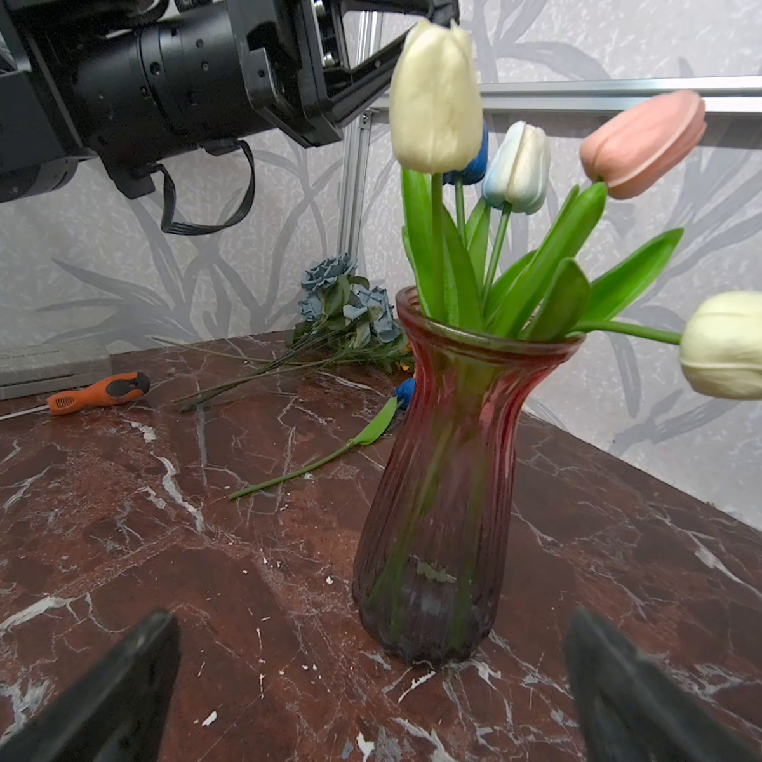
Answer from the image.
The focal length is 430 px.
### From the camera's viewpoint, on which side of the vase is the pink tulip at [647, 138] not located: left or right?
Left.

### If a wiper moved leftward across the whole photo, which would it pass later, the cream tulip at [757, 345] or the vase?
The vase.

### Suppose a laser rangefinder on the camera measures both. Which reflection returns later, the vase or the cream tulip at [757, 345]?
The vase.

